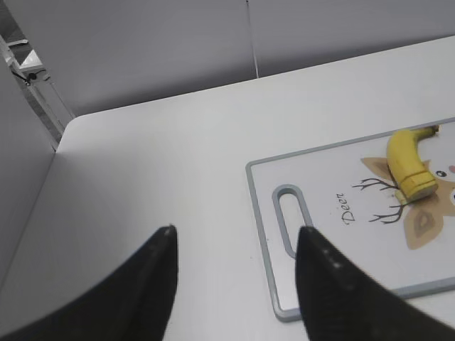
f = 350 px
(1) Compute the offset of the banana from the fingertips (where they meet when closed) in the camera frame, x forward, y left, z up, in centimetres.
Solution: (28.7, -21.3, 0.6)
